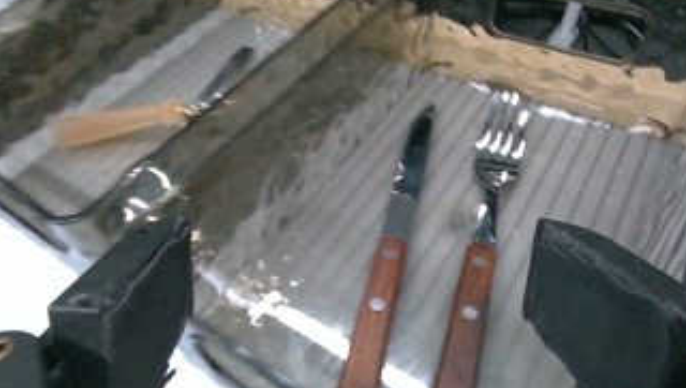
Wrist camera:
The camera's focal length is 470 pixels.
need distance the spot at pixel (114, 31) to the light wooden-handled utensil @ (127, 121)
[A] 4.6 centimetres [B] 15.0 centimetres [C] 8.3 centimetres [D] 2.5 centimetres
[C]

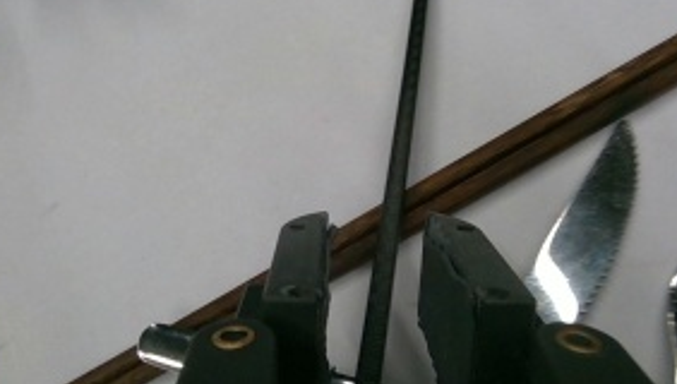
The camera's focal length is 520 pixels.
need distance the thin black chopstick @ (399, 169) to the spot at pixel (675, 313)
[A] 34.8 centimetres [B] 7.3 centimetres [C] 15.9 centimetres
[B]

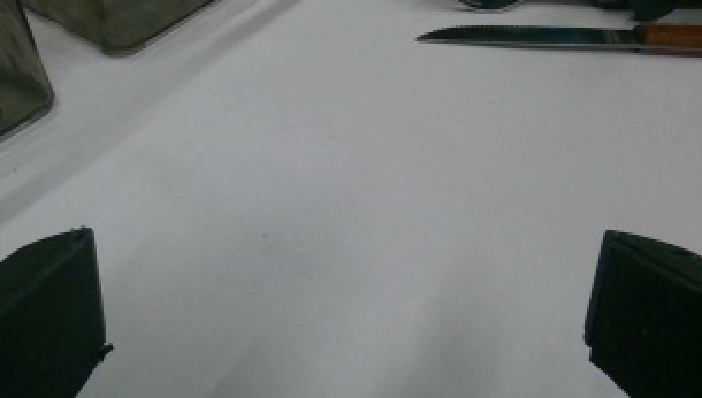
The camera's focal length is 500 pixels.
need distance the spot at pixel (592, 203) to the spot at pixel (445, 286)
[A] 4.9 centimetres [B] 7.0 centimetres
[B]

